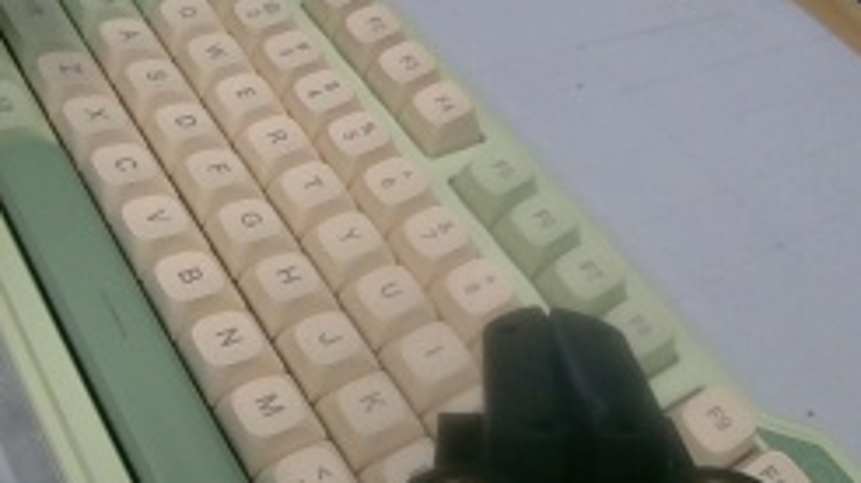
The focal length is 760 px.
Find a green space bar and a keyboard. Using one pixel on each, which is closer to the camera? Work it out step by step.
Green space bar: at (159, 418), depth ≈ 15.1 cm
Keyboard: at (257, 215), depth ≈ 18.3 cm
Comparison: 15.1 < 18.3
Closer to the camera: green space bar
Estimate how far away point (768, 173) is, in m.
0.300
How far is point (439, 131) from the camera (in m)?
0.209
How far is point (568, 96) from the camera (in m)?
0.296
